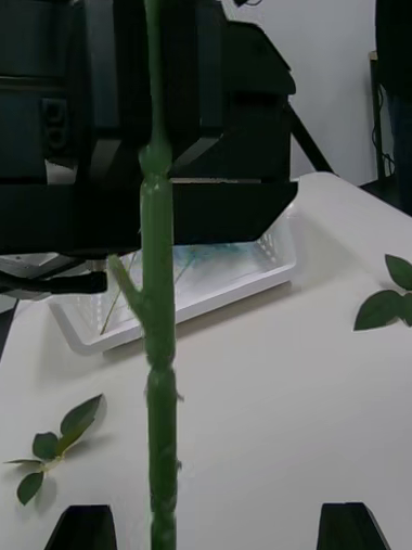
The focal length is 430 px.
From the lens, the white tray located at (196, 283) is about 70.7 centimeters away.
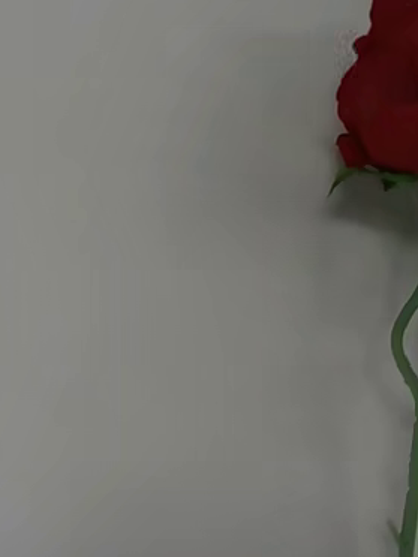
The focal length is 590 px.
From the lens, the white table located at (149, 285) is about 23.1 centimeters away.
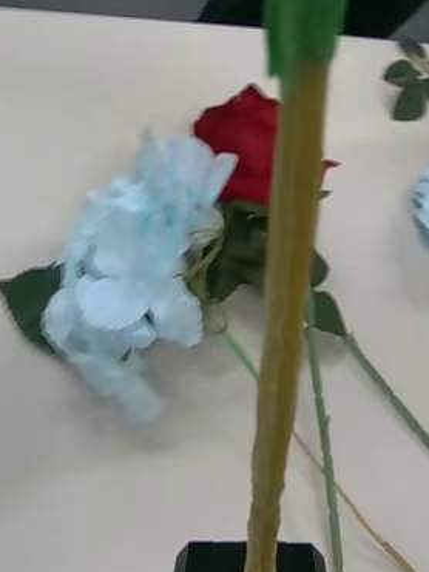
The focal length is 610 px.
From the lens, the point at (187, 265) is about 35.8 centimeters away.
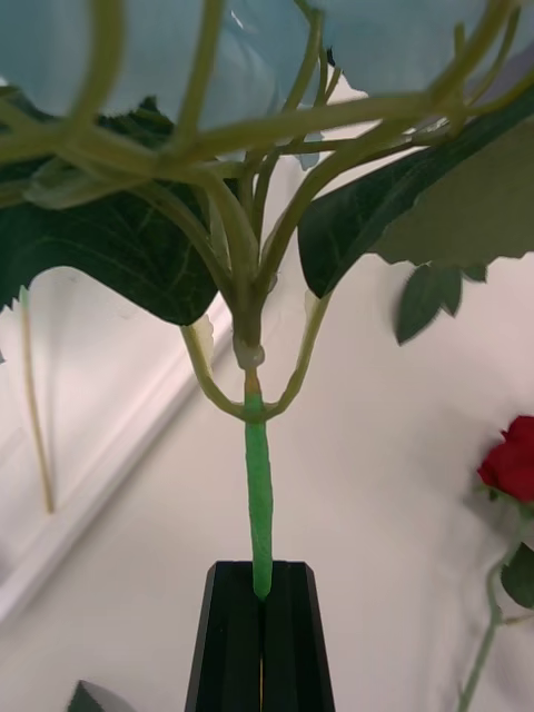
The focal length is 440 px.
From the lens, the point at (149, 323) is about 33.0 centimeters away.
